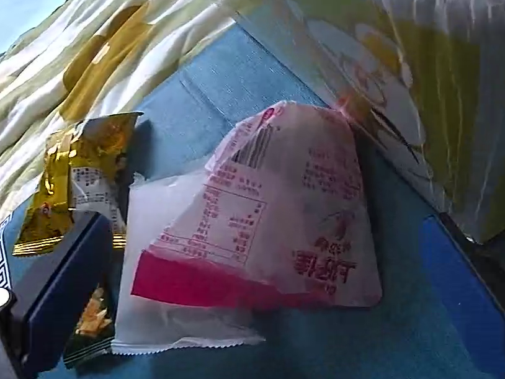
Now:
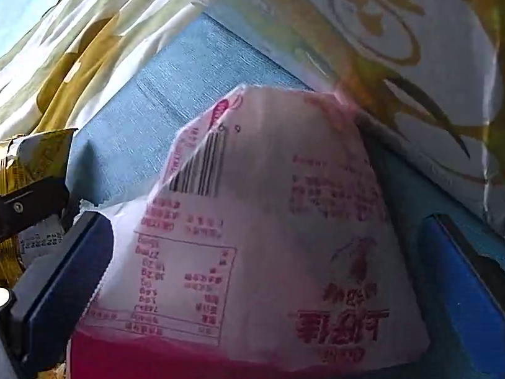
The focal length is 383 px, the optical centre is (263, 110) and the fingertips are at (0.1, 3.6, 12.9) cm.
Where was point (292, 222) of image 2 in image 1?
[302, 193]
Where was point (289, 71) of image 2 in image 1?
[306, 84]
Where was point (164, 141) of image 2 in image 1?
[203, 130]
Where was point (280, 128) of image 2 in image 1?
[303, 131]
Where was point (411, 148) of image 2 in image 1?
[388, 153]
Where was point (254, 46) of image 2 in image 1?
[280, 61]
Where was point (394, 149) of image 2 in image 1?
[379, 151]
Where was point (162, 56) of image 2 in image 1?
[202, 59]
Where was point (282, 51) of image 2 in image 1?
[303, 72]
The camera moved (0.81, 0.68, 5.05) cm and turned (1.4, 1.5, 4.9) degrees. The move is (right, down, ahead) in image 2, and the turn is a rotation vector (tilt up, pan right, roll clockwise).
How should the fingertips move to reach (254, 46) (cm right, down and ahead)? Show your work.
Same point in image 1: (280, 61)
Lens distortion: small
With the camera's turn undone = (280, 61) rotated by (-1.4, -1.5, -4.9) degrees = (266, 70)
Disparity in y = 70 - 46 = 24 px
Pixels from centre = 70 - 110 = -40 px
Depth = (focal length * move down - pixels from centre * move ahead) / disparity = (383 * 0.68 - (-40) * 5.05) / 24 = (260.44 - (-202)) / 24 = 462.44 / 24 = 19.3 cm
Right of the camera = (x - centre x) * depth / focal length = (254 - 263) * 19.3 / 383 = -0.5 cm
Down from the camera = (y - centre y) * depth / focal length = (46 - 110) * 19.3 / 383 = -3.2 cm
Offset = (right, down, depth) - fingertips = (-0.5, -3.2, 19.3) - (0.1, 3.6, 12.9) = (-0.6, -6.8, 6.4) cm
Is that point where the fingertips would close? no
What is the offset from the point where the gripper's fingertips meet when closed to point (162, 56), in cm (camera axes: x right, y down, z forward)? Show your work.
Same point in image 1: (202, 59)
Lens distortion: too large to triangulate
Estimated depth ≈ 23.8 cm
Right of the camera ≈ -6.5 cm
Down from the camera ≈ -3.4 cm
Offset = (right, down, depth) - fingertips = (-6.5, -3.4, 23.8) - (0.1, 3.6, 12.9) = (-6.6, -7.0, 10.9) cm
Is that point where the fingertips would close? no
